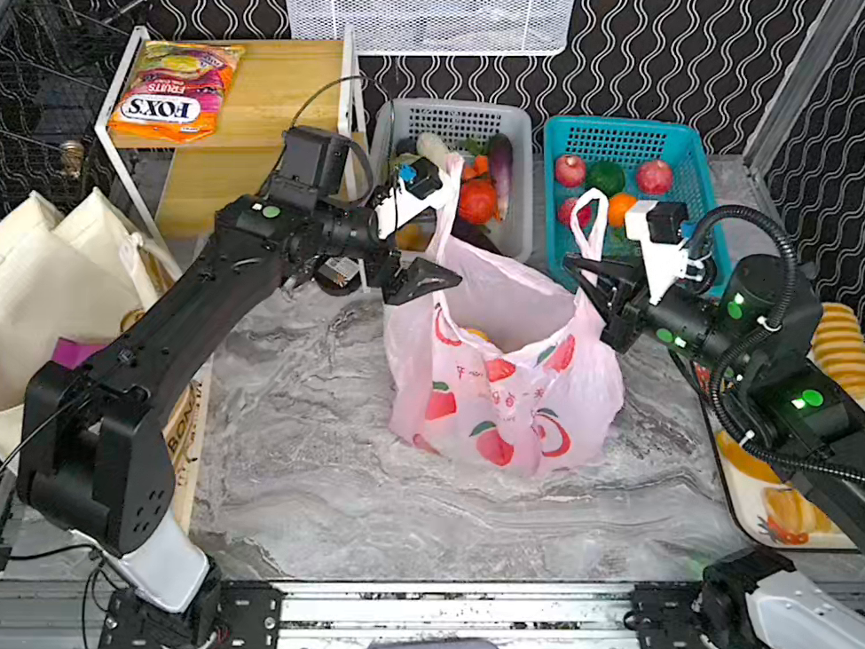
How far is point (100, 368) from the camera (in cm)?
47.0
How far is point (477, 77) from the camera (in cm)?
114.9
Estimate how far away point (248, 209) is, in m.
0.61
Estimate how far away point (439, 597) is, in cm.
78.8
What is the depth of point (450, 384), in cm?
78.4
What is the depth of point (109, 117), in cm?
77.9
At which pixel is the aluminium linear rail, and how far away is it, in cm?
(325, 625), 77.0 cm
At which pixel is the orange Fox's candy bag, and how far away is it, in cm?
(173, 91), 79.5 cm
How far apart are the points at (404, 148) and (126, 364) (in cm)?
76.9
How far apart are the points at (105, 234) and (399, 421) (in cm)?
42.8
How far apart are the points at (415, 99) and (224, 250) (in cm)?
67.3
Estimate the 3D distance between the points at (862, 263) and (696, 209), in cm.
23.8
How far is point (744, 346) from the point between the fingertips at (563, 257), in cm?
20.0
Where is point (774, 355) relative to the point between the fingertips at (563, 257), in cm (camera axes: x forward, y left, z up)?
-15.9, -13.3, -7.2
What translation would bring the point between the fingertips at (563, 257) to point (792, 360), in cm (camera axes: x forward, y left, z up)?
-13.6, -16.1, -8.0
